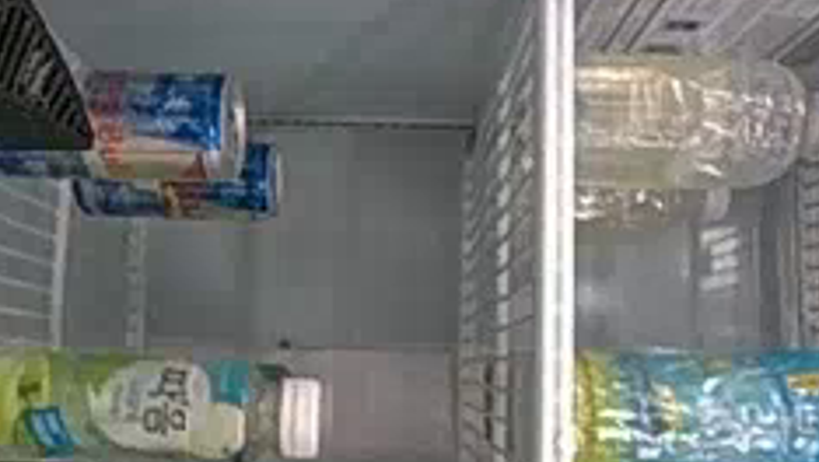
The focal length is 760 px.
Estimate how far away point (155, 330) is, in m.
0.664
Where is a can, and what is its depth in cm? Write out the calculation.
Pixel: (166, 117)
Endpoints: (164, 75), (164, 180)
Apparent span = 180 - 75 = 105 px
Physical span ≈ 5.0 cm
Depth = focal length × physical span / apparent span = 760 × 5.0 / 105 = 36.2 cm
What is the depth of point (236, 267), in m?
0.666
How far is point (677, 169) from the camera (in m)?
0.351
